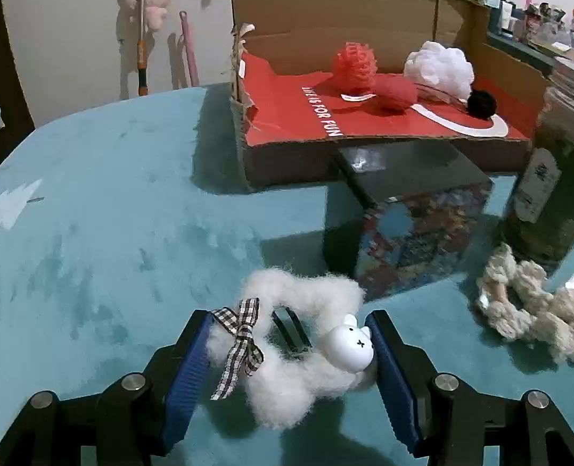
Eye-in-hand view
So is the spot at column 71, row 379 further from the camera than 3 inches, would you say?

yep

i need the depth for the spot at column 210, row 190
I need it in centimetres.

about 23.1 centimetres

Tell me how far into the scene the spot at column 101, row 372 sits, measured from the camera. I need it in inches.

about 5.2 inches

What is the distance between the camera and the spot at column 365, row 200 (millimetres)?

about 118 millimetres

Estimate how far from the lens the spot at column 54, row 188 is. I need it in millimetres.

about 247 millimetres

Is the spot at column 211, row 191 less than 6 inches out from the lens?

nope

